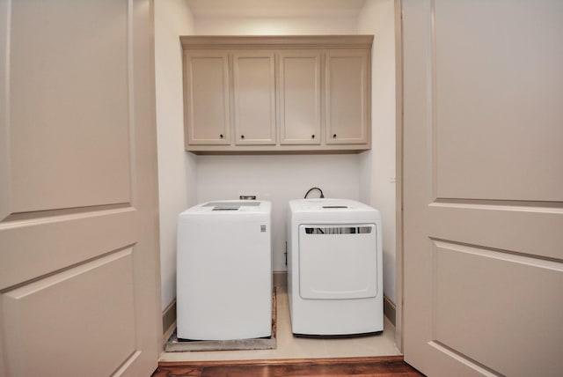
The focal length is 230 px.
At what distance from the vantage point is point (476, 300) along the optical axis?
40.1 inches

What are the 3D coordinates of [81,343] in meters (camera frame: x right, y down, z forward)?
(-0.71, 0.55, 0.81)

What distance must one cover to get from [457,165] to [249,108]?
5.17ft

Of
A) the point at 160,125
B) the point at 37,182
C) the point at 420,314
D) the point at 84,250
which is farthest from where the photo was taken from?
the point at 160,125

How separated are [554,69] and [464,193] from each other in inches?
20.9

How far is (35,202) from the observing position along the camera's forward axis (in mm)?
690

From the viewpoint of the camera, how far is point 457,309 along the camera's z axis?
3.53 ft

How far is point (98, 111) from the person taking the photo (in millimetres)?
889

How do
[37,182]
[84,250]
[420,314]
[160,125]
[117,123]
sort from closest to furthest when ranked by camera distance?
1. [37,182]
2. [84,250]
3. [117,123]
4. [420,314]
5. [160,125]

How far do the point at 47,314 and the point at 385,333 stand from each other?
69.3 inches

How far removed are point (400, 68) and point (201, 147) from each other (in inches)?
62.3

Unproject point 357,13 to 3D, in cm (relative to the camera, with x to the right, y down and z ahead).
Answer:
(74, -171, 225)

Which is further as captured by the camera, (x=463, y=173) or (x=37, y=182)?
(x=463, y=173)

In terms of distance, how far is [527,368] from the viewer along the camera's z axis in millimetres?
891

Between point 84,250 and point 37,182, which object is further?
point 84,250

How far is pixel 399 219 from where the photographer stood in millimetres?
1331

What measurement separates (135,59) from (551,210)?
5.98ft

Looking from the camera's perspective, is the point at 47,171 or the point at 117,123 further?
the point at 117,123

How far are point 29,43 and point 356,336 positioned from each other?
203 cm

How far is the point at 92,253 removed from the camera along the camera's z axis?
2.82 feet

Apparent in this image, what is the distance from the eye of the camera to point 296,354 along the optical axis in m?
1.37

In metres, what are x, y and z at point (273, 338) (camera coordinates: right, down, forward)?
(-0.05, 0.97, 1.48)

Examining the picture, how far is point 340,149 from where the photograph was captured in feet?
6.75
